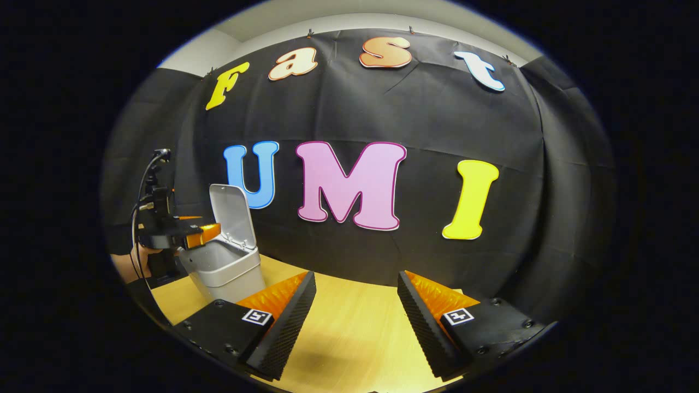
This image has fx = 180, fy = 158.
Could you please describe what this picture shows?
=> A fisheye view shows two black and orange gripper fingers over a light wooden table, with an open grey bin, another gripper held at the left, and colourful letters reading "Fast UMI" on a black curtain.
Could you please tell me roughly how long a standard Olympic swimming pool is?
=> 50 metres
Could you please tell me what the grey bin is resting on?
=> The wooden table
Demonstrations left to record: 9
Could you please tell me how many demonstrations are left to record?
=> 9 demonstrations
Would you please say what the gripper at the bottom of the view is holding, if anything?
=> Nothing; it is open and empty
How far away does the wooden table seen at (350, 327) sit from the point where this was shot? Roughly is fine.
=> 41cm
